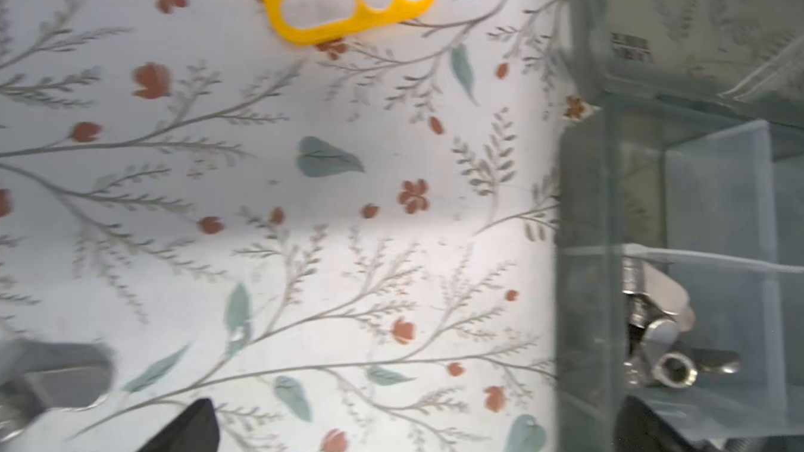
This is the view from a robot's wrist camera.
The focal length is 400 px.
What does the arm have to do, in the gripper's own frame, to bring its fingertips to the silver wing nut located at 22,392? Left 137mm, down 35mm, forward 37mm.
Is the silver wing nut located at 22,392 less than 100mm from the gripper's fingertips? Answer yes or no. No.
